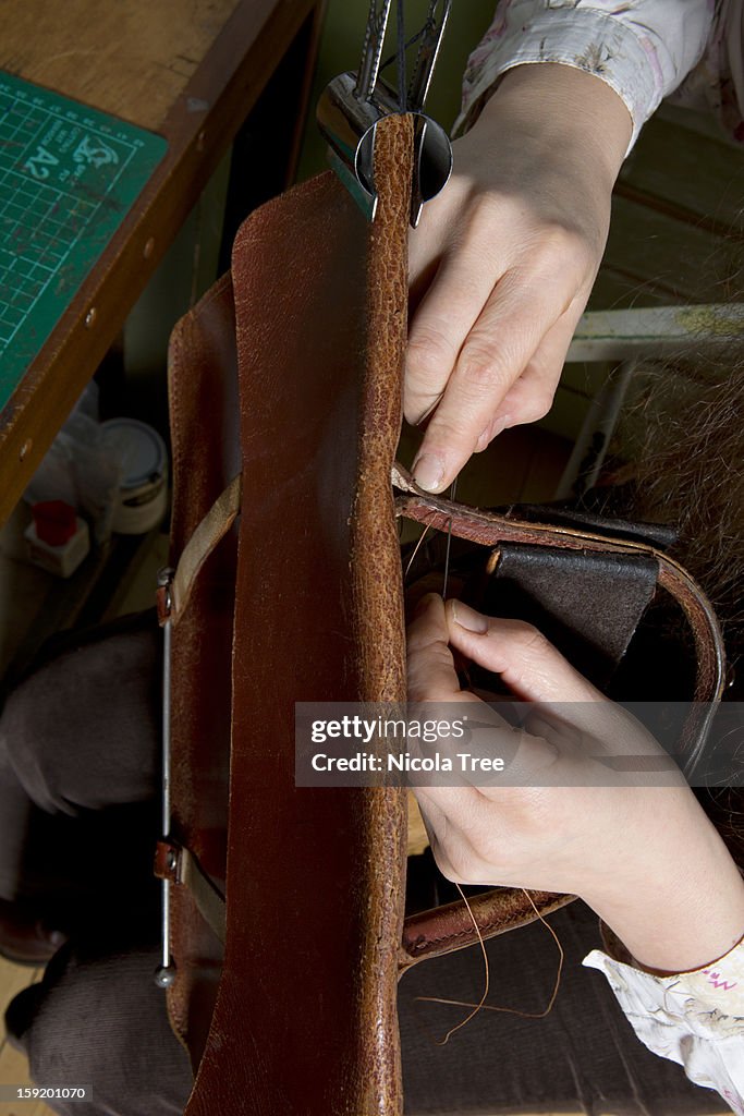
Can you see whether the spot at 452,935 or the small white container located at 137,474 is farther from the camera? Answer: the small white container located at 137,474
Does the camera see the shirt cuff located at 573,50 at a greater distance than the spot at 98,581? (yes/no) Answer: no
In the actual world, the shirt cuff located at 573,50 is how far from the small white container located at 137,474? Answer: about 0.519 m
how far between the spot at 452,935 and the spot at 257,262 Answer: about 0.259 m
Is distance camera to the spot at 257,262 smaller than 0.25 m? (yes/no) Answer: no
Range to the spot at 520,799? Answer: about 0.449 m
